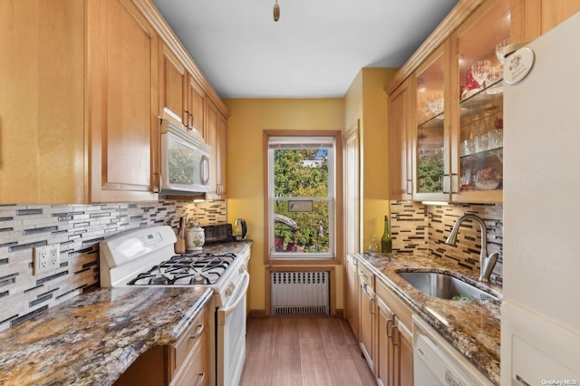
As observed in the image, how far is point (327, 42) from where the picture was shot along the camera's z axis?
2.09 m

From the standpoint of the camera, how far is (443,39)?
65.4 inches

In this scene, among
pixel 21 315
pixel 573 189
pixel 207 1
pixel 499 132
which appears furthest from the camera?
pixel 207 1

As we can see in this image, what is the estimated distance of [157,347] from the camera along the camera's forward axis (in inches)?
40.7

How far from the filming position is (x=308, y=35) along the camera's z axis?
2.00m

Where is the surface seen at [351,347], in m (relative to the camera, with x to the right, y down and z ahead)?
(0.55, 1.39, 2.57)

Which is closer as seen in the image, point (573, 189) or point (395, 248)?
point (573, 189)

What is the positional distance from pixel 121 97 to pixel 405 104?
6.26 feet

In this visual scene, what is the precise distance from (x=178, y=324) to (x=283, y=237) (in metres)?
2.37

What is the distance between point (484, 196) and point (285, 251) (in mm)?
2362

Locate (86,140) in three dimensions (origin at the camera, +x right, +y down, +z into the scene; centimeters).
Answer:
(-70, -18, 98)

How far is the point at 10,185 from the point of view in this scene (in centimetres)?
90

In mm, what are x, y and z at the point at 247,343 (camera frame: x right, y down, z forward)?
(-388, 1391, 2637)

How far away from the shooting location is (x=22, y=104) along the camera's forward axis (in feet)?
3.03

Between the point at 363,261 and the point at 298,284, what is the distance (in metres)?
1.24

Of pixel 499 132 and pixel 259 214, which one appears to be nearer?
pixel 499 132

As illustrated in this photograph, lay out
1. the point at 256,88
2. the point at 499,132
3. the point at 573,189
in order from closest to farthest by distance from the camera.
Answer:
the point at 573,189
the point at 499,132
the point at 256,88

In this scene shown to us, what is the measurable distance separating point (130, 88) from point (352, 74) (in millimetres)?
1976

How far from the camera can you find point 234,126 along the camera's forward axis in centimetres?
322

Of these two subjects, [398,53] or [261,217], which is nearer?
[398,53]

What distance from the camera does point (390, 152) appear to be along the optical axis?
8.13 ft

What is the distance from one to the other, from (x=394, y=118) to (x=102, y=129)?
6.96ft

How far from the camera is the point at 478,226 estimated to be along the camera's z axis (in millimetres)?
1822
